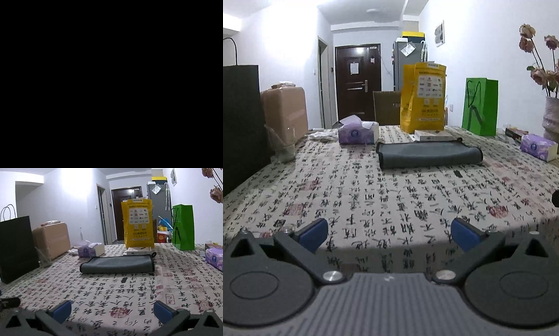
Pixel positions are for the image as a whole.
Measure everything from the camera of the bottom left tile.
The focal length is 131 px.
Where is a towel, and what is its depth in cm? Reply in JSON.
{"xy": [118, 264], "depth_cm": 51.8}
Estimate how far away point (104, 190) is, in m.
3.935
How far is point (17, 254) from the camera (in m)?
0.564
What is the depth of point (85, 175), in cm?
260.0
